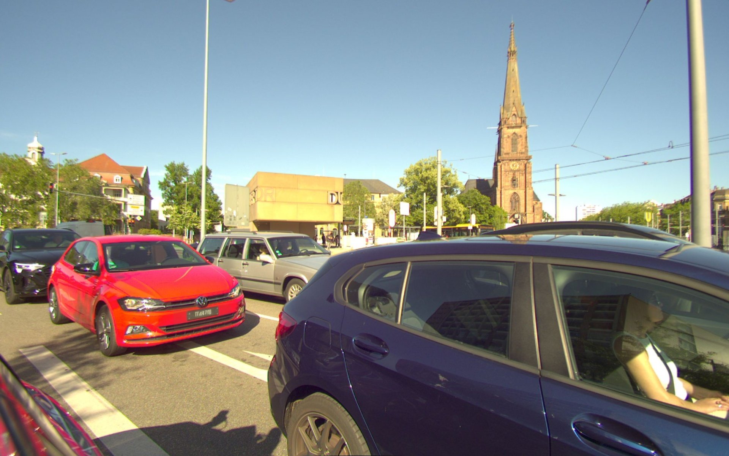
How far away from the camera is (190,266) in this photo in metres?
5.49

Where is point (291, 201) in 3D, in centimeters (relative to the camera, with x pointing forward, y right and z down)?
(3895, -693, -248)

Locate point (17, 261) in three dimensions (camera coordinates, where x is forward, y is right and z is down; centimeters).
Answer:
(793, -714, 70)

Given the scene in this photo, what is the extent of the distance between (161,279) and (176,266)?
575 millimetres

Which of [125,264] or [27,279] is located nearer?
[125,264]

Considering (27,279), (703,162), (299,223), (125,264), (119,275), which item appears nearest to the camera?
(119,275)

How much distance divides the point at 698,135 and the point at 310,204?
34.8m

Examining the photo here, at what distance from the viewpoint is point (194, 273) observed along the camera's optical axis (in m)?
5.20

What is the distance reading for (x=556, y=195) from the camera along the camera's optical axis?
30227mm

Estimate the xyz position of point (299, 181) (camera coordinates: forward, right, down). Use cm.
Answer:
(3931, -620, -454)

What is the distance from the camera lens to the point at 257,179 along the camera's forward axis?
37.7 meters

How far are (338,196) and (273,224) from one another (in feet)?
25.8

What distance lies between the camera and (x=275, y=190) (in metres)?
38.3

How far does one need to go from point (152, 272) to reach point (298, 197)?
34745 millimetres

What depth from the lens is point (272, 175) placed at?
1506 inches

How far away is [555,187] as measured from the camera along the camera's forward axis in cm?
3025

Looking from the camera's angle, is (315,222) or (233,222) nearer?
(233,222)

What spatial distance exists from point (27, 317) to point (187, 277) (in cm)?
423

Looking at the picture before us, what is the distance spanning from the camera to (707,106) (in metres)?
6.72

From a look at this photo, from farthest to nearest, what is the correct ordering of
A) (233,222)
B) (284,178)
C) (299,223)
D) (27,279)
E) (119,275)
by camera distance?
(299,223) > (284,178) > (233,222) > (27,279) > (119,275)

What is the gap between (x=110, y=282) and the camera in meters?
4.60

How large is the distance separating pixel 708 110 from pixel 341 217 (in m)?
35.3

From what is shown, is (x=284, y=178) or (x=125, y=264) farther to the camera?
(x=284, y=178)
